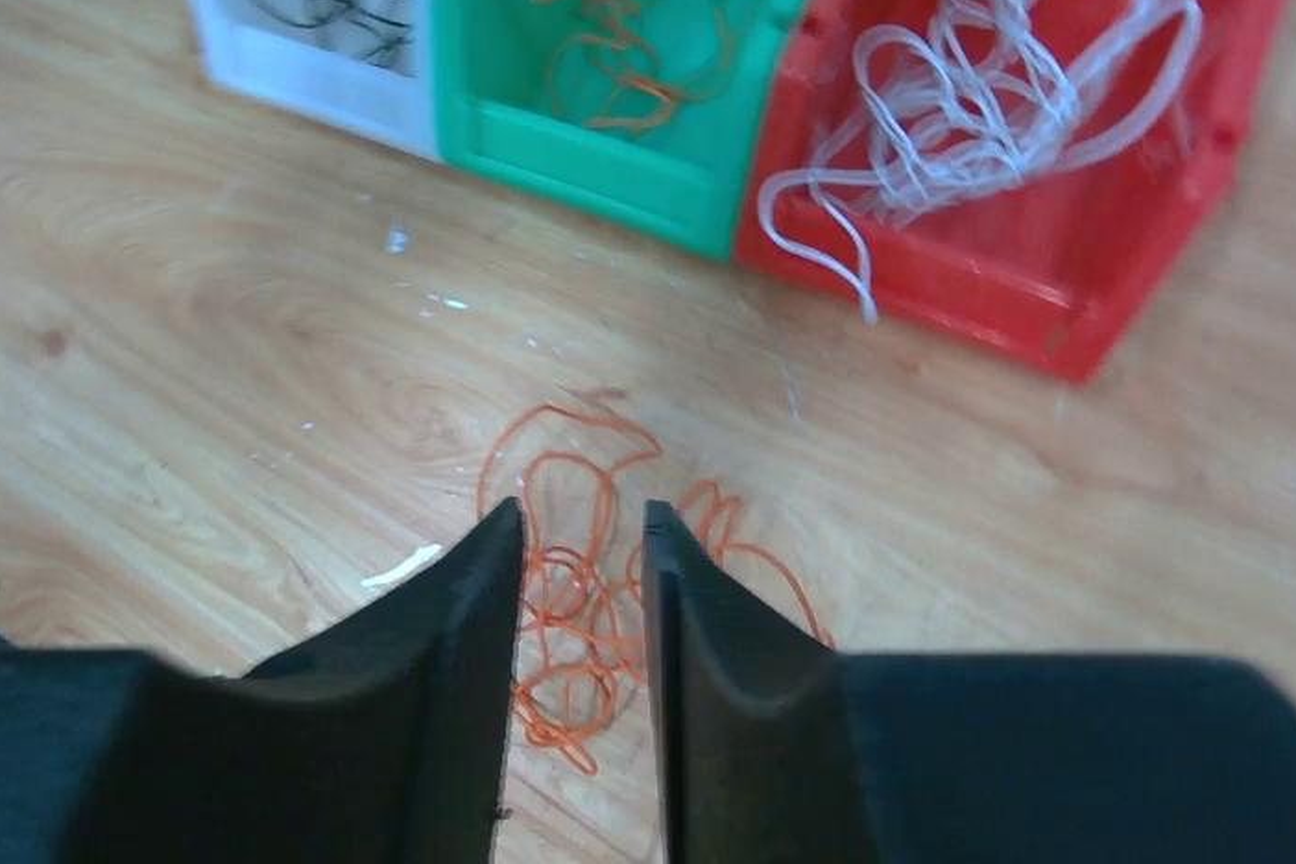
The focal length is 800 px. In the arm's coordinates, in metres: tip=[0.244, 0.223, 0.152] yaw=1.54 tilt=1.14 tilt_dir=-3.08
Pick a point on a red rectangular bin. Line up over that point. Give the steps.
Red rectangular bin: pixel (1053, 237)
Going straight down, the gripper lands at: (683, 574)
Gap right in the picture ≈ 0.136 m
Gap up in the picture ≈ 0.114 m
Picture right, in the arm's axes = (cos(yaw), sin(yaw)) = (cos(1.54), sin(1.54)) = (0.031, 1.000)
Picture up, in the arm's axes = (-sin(yaw), cos(yaw)) = (-1.000, 0.031)
Move = gap right · picture right + gap up · picture up = 0.136 · (0.031, 1.000) + 0.114 · (-1.000, 0.031) = (-0.110, 0.140) m
New position = tip + move = (0.244, 0.223) + (-0.110, 0.140) = (0.134, 0.363) m
Length of the move = √((-0.110)² + 0.140²) = 0.178 m
Lined up already (within 0.02 m)? 0.178 ≥ 0.02, so no
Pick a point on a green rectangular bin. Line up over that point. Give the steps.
Green rectangular bin: pixel (656, 180)
Going straight down, the gripper lands at: (683, 574)
Gap right in the picture ≈ 0.000 m
Gap up in the picture ≈ 0.129 m
Picture right, in the arm's axes = (cos(yaw), sin(yaw)) = (cos(1.54), sin(1.54)) = (0.031, 1.000)
Picture up, in the arm's axes = (-sin(yaw), cos(yaw)) = (-1.000, 0.031)
Move = gap right · picture right + gap up · picture up = 0.000 · (0.031, 1.000) + 0.129 · (-1.000, 0.031) = (-0.129, 0.004) m
New position = tip + move = (0.244, 0.223) + (-0.129, 0.004) = (0.115, 0.227) m
Length of the move = √((-0.129)² + 0.004²) = 0.129 m
Lined up already (within 0.02 m)? 0.129 ≥ 0.02, so no
